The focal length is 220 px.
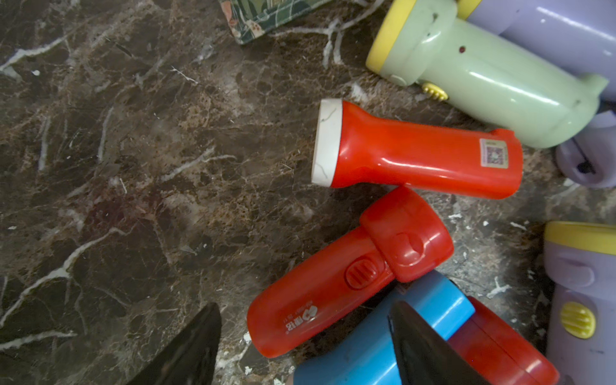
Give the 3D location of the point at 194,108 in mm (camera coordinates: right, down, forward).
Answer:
(-85, -61, 165)

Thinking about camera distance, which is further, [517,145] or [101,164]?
[101,164]

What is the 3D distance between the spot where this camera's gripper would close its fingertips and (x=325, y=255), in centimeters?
3.6

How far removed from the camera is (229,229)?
0.527 ft

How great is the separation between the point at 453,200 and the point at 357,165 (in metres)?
0.08

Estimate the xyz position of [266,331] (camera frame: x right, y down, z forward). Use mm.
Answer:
(-21, 73, 121)

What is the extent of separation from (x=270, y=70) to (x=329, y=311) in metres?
0.16

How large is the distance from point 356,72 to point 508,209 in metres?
0.14

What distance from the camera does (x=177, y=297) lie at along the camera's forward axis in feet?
0.53

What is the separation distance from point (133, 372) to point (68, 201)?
0.446 feet

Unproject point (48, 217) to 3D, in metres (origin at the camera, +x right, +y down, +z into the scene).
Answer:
(-0.207, 0.019, 0.173)

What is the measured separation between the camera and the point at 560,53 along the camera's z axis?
12.1 cm

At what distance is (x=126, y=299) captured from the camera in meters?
0.17

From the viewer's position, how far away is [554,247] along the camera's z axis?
12.3 centimetres

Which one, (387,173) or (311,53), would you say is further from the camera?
(311,53)

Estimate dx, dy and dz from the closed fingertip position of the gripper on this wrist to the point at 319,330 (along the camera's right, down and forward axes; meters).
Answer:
(0.008, 0.023, 0.027)

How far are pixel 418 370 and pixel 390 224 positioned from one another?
0.189ft

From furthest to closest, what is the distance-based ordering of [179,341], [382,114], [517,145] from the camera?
[382,114], [517,145], [179,341]

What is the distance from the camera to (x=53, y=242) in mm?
173

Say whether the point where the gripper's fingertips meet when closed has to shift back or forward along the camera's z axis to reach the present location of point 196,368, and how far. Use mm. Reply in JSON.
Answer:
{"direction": "back", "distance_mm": 20}

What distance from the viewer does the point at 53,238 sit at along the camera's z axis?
173 millimetres

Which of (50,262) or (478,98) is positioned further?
(50,262)

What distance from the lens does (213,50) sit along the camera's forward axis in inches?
6.50

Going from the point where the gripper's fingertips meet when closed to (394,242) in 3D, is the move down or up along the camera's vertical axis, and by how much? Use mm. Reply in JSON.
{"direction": "up", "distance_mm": 27}

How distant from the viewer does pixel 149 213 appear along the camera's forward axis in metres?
0.17

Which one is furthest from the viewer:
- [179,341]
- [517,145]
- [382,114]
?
[382,114]

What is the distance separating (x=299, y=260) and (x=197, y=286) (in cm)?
7.9
